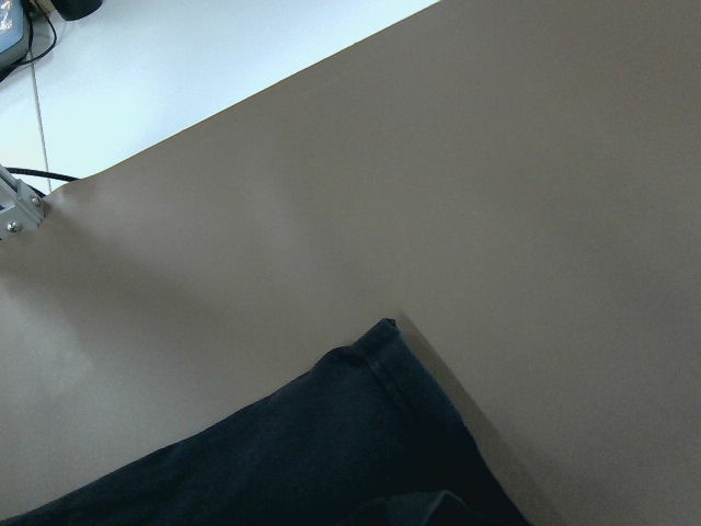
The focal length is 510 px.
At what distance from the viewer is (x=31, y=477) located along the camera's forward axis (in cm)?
27.8

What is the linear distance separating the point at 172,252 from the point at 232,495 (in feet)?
0.570

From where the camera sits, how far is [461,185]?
32.2 centimetres

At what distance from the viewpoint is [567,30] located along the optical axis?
38.6 centimetres

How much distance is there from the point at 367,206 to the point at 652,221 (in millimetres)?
164

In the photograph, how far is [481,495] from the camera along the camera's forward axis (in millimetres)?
218

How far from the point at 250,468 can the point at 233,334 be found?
0.080 meters

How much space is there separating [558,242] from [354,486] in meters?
0.168

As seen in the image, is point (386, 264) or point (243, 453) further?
point (386, 264)

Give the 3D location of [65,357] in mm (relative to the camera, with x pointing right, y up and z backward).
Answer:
(-181, -61, -319)

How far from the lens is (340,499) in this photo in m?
0.229

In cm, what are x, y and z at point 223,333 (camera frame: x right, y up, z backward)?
(-7.6, -4.3, -30.0)

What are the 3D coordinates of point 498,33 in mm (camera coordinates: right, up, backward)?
(117, 181, -403)

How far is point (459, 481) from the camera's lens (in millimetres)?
224

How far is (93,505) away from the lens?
255 millimetres

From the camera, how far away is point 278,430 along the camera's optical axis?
25.4 cm

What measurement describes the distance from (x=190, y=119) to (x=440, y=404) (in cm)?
45.9

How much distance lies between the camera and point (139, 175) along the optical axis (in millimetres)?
403

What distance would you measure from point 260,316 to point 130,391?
0.085 meters

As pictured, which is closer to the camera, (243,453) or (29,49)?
(243,453)

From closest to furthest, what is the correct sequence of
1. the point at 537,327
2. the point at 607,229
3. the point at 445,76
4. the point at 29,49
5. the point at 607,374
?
the point at 607,374
the point at 537,327
the point at 607,229
the point at 445,76
the point at 29,49

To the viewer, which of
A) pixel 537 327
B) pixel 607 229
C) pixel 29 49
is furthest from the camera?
pixel 29 49

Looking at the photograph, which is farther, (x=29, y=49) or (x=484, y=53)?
(x=29, y=49)
